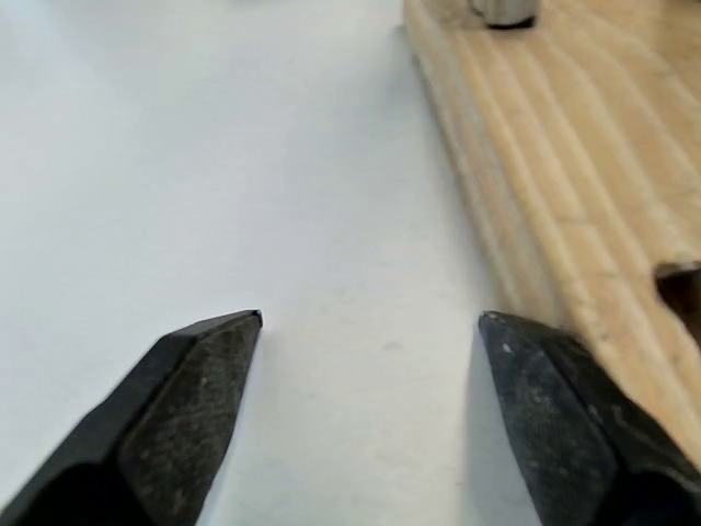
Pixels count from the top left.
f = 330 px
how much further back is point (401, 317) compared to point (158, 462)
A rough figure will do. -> 5 cm.
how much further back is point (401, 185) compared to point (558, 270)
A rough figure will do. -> 5 cm.
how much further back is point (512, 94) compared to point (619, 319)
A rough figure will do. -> 3 cm.
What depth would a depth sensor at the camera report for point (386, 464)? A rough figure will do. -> 8 cm.
